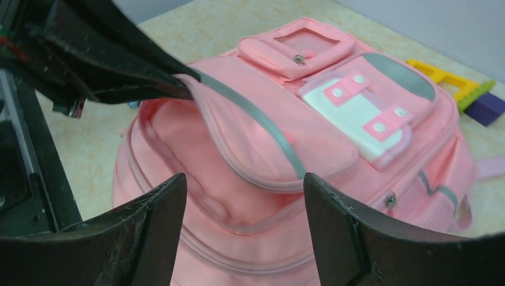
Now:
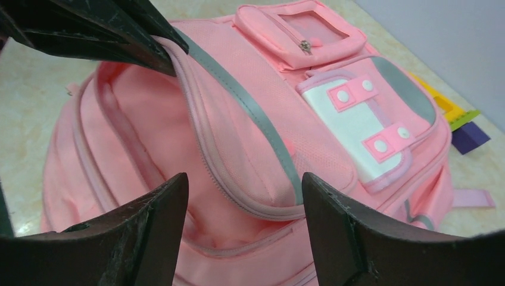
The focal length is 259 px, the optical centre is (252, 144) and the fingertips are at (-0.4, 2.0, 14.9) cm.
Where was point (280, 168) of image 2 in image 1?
[282, 154]
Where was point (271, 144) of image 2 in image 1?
[273, 138]
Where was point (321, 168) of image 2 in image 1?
[321, 151]
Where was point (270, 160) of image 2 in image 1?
[273, 149]
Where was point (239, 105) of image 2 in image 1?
[245, 113]
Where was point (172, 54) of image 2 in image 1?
[188, 84]
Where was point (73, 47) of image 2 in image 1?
[123, 96]
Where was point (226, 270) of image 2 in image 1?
[255, 245]
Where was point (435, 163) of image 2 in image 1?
[443, 136]
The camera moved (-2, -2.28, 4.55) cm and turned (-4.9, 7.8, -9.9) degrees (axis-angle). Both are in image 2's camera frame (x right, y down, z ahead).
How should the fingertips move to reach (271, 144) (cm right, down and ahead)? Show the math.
Match in image 1: (273, 138)
Lens distortion: small
Without the rotation = (273, 138) rotated by (4.9, -7.8, 9.9) degrees = (240, 117)
Parallax in x = 240 - 271 = -31 px
Pixels from centre = 240 - 252 = -12 px
Depth = (focal length · move right - pixels from centre · move ahead) / parallax = (259 · (-2) - (-12) · 4.55) / (-31) = (-518 - (-54.6)) / (-31) = -463.4 / (-31) = 14.9 cm
Right of the camera = (x - centre x) · depth / focal length = (271 - 252) · 14.9 / 259 = 1.1 cm
Down from the camera = (y - centre y) · depth / focal length = (144 - 144) · 14.9 / 259 = 0.0 cm
From the fingertips = (right, down, depth) - fingertips = (1.1, 0.0, 14.9) - (-0.4, 2.0, 14.9) = (1.5, -2.0, 0.0) cm
Would closing now pinch that exact spot? no
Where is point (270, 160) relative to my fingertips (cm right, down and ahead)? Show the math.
Match in image 1: (273, 149)
Lens distortion: small
Without the rotation = (273, 149) rotated by (4.9, -7.8, 9.9) degrees = (239, 127)
Parallax in y = 127 - 160 = -33 px
Pixels from centre = 127 - 144 = -17 px
Depth = (focal length · move down - pixels from centre · move ahead) / parallax = (259 · (-2.28) - (-17) · 4.55) / (-33) = (-590.52 - (-77.35)) / (-33) = -513.17 / (-33) = 15.6 cm
Right of the camera = (x - centre x) · depth / focal length = (270 - 252) · 15.6 / 259 = 1.1 cm
Down from the camera = (y - centre y) · depth / focal length = (160 - 144) · 15.6 / 259 = 1.0 cm
From the fingertips = (right, down, depth) - fingertips = (1.1, 1.0, 15.6) - (-0.4, 2.0, 14.9) = (1.5, -1.0, 0.7) cm
Would closing now pinch that exact spot? maybe
